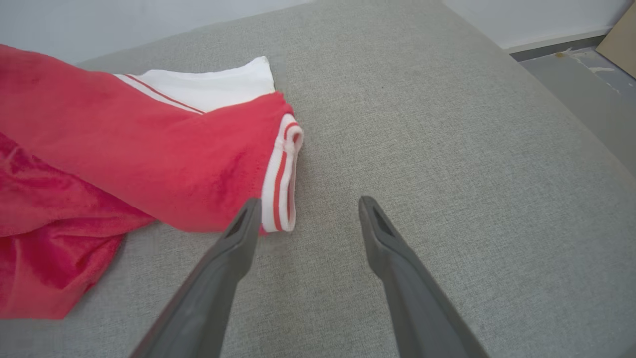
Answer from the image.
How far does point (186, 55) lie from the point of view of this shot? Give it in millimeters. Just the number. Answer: 291
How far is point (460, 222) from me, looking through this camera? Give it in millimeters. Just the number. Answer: 173
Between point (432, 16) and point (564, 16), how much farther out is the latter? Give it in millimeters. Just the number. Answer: 342
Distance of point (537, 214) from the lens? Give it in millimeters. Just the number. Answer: 174
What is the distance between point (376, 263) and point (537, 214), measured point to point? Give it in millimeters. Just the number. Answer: 164
